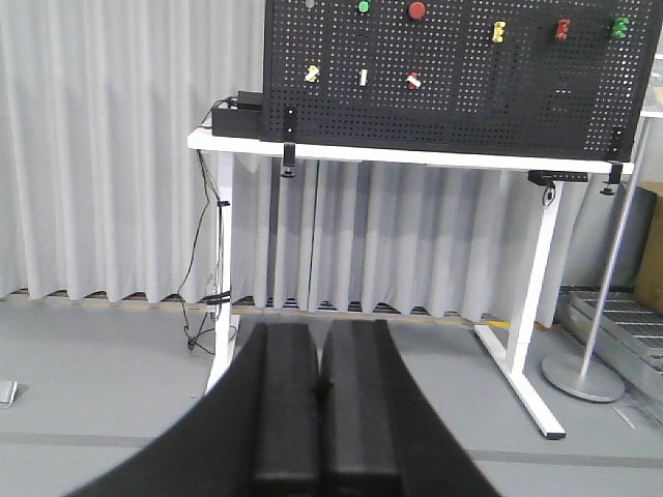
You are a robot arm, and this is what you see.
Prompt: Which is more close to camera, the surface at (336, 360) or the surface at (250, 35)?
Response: the surface at (336, 360)

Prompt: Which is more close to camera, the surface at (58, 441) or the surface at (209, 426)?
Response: the surface at (209, 426)

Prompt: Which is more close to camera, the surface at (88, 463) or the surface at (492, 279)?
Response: the surface at (88, 463)

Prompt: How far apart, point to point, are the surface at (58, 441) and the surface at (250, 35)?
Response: approx. 1.44 m

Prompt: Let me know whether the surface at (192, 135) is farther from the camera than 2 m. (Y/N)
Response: N

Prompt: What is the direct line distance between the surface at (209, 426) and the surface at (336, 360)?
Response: approx. 0.03 m

